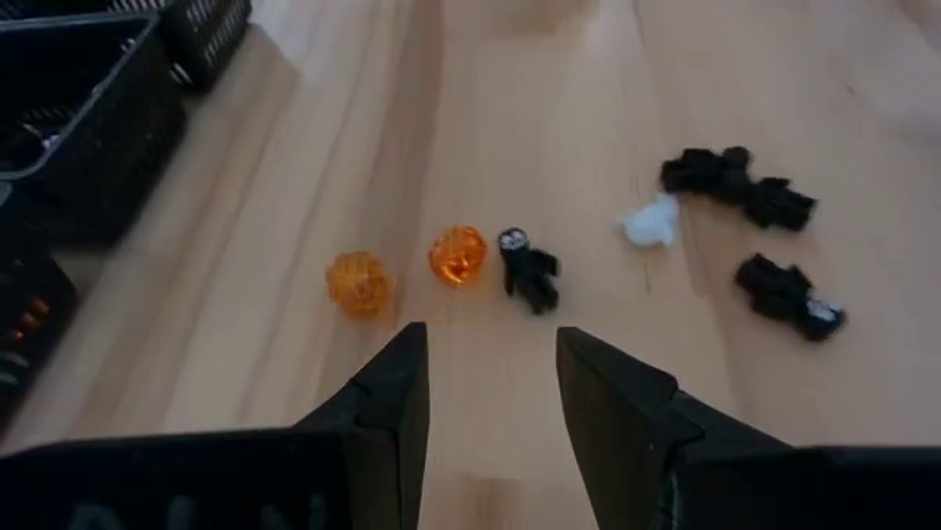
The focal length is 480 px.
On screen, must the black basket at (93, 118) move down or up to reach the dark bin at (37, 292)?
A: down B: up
A

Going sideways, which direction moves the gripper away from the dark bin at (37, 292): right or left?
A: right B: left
A

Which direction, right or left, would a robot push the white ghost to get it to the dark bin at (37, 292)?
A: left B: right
A

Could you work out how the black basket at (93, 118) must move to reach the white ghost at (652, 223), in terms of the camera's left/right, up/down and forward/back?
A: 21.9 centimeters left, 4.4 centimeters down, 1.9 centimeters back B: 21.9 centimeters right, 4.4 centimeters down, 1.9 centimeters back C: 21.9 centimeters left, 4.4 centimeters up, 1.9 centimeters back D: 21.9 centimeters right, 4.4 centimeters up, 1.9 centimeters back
B

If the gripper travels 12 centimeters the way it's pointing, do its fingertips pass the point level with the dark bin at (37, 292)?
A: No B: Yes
B

